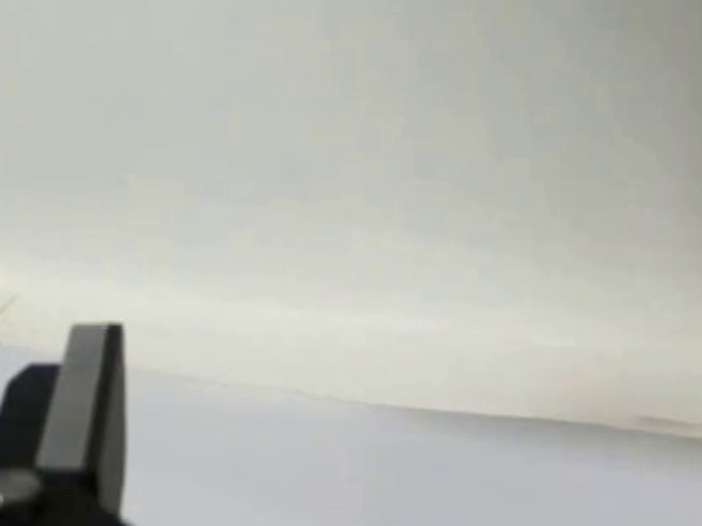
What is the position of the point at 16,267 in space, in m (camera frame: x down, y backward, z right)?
(0.001, -0.402, -0.108)

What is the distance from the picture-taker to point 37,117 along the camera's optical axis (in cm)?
35.8

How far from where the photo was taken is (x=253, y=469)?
55.7cm

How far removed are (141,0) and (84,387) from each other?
0.193 meters

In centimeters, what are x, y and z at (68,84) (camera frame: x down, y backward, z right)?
(-4.9, -34.5, -7.8)

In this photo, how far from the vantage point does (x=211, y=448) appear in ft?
1.875

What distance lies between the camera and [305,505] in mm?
537

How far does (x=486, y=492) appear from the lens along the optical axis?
1.700 feet

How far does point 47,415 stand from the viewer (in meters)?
0.137

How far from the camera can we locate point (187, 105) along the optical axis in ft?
1.099

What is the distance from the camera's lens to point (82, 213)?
377mm

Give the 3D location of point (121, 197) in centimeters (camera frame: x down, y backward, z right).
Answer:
(-1.9, -36.7, -6.7)

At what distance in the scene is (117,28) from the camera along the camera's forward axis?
32.6 centimetres
